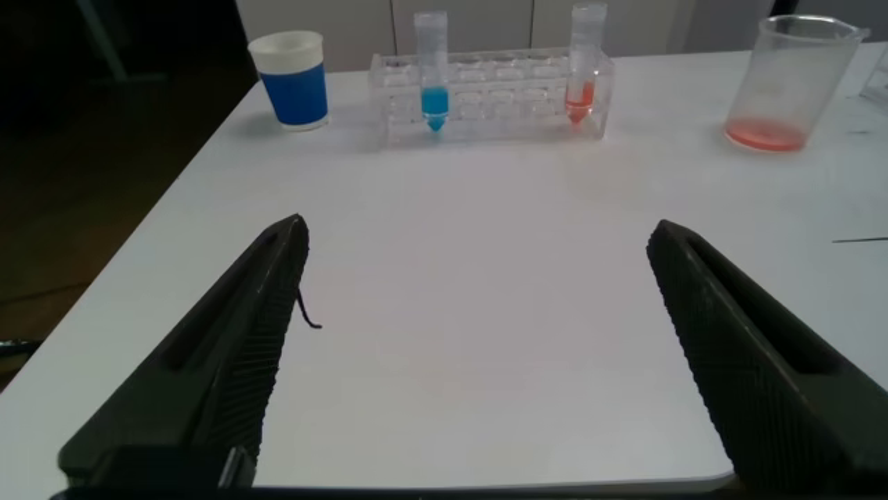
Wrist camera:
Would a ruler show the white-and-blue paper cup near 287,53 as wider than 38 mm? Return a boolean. True
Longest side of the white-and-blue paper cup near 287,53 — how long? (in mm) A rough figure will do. ~107 mm.
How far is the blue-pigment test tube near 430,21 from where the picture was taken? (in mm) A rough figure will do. ~413 mm.
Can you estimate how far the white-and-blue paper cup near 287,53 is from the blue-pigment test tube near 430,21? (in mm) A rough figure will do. ~150 mm.
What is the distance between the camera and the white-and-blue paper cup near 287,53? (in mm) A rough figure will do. ~451 mm.
